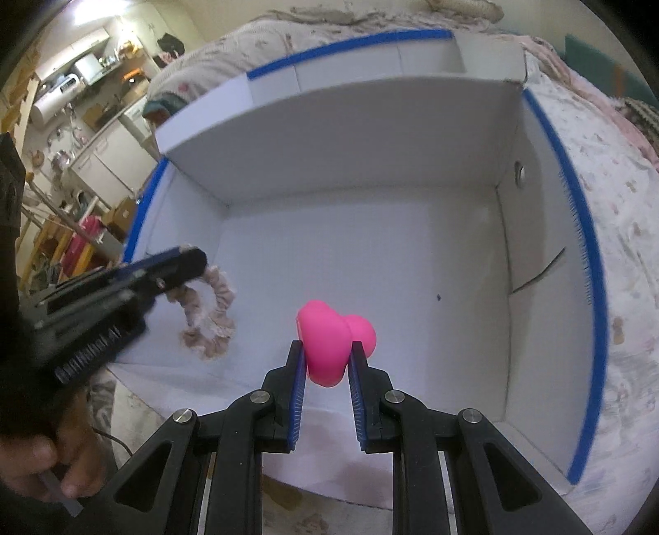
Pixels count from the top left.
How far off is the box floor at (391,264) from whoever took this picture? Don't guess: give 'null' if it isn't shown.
About 21.5 cm.
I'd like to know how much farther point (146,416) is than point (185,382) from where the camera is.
It's 4.5 cm deeper.
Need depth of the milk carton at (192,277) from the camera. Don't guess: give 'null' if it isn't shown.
null
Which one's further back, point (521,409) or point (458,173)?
Point (458,173), it's more distant.
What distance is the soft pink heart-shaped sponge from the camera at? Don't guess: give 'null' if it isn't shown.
I'd say 10.9 cm.
